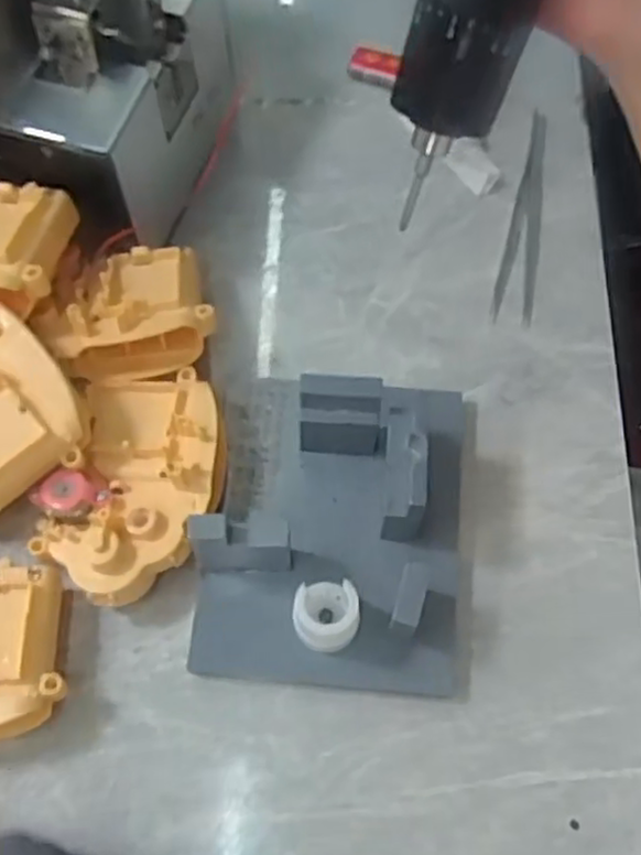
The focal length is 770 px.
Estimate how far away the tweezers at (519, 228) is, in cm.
39.2
